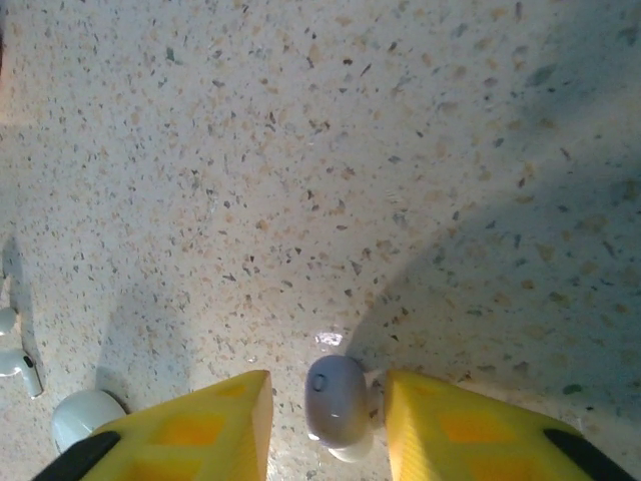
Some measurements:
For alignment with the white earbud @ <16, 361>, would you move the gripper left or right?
Going by the photo, left.
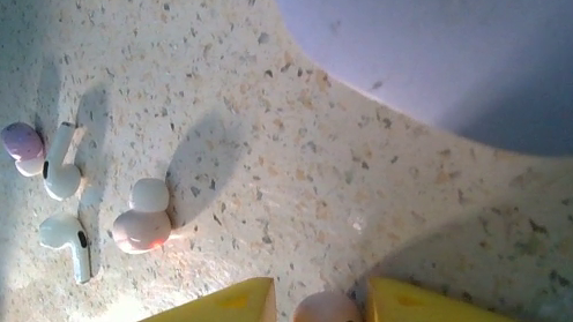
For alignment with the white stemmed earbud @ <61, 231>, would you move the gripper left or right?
Going by the photo, left.
